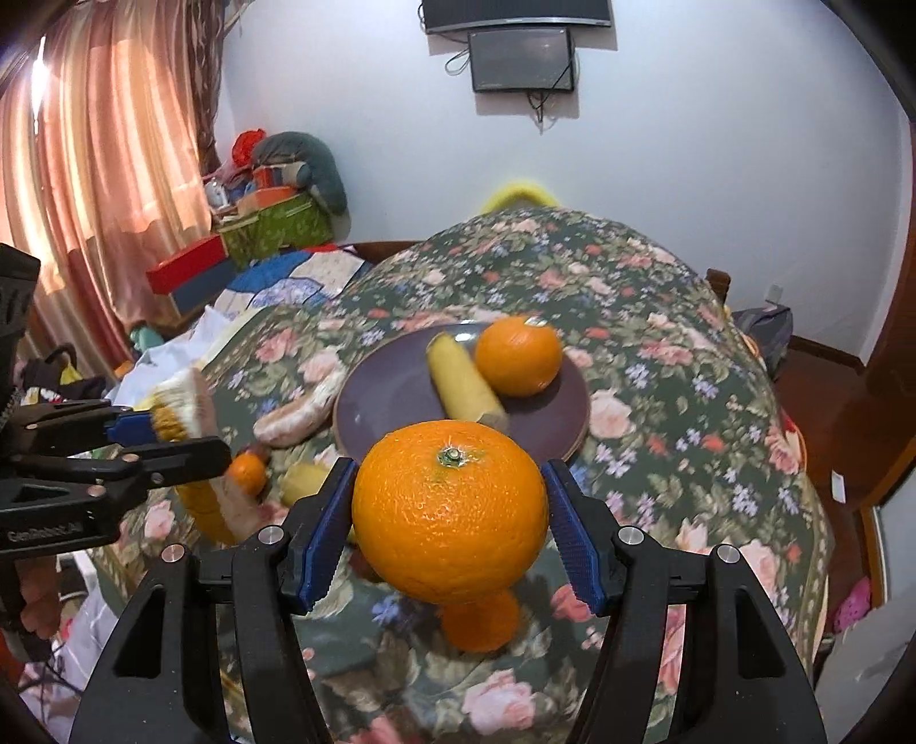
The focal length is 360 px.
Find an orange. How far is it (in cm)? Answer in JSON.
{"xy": [520, 352], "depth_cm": 24.6}
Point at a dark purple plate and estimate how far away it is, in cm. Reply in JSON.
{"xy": [389, 394], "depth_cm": 29.2}
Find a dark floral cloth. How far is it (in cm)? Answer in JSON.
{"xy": [691, 455], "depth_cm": 21.9}
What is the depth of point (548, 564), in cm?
17.2
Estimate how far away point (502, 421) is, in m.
0.225
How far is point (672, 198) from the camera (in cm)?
108.2
